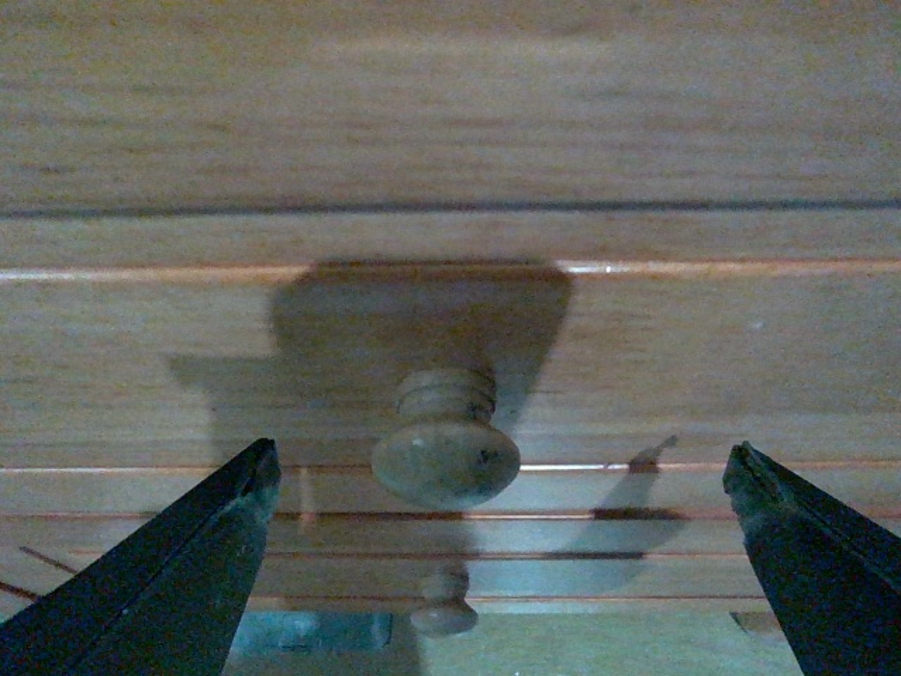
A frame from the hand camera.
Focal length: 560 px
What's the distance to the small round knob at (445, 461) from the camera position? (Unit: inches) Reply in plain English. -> Seen from the camera, the small round knob at (445, 461) lies at a depth of 3.3 in.
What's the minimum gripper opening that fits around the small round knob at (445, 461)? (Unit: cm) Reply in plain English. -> To fit around the small round knob at (445, 461), the fingers should spread 1.9 cm.
